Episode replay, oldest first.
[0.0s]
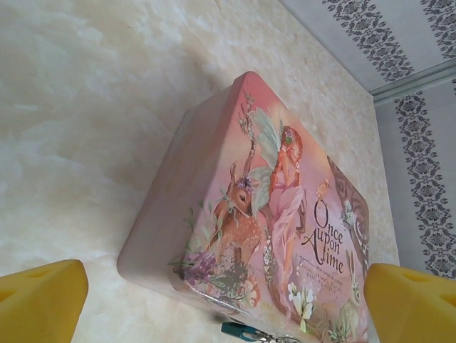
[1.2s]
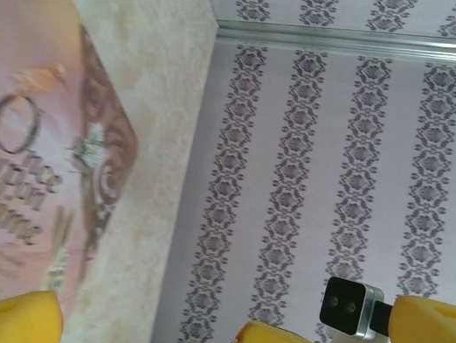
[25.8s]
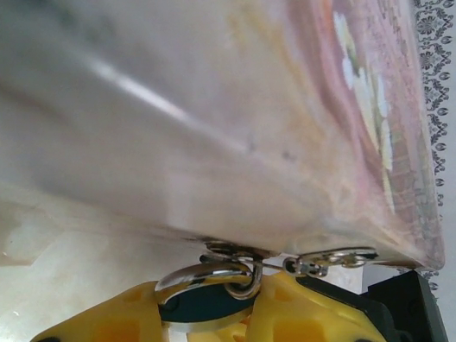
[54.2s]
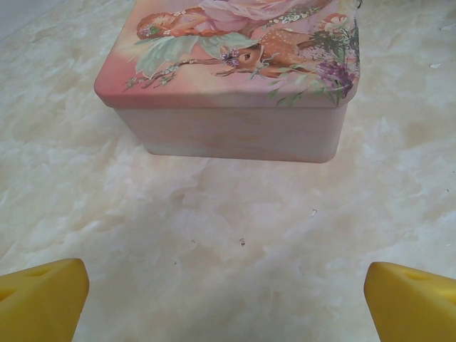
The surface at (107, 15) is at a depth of 41.2 cm.
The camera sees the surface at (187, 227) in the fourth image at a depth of 22.6 cm.
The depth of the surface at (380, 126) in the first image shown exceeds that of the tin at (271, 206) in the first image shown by 60.2 cm.
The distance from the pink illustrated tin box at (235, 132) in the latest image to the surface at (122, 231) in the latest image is 12.7 cm.
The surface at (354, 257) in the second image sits 67.7 cm from the camera.
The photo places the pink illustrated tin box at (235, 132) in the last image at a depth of 20.8 cm.
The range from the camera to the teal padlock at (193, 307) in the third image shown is 7.5 cm.
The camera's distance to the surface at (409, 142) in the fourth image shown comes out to 21.9 cm.
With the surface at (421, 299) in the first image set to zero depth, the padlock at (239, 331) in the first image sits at 17.2 cm.
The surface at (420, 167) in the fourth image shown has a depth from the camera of 20.7 cm.
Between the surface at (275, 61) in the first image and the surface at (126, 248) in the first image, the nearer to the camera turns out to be the surface at (126, 248) in the first image.
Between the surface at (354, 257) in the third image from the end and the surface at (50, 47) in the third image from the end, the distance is 65.4 cm.
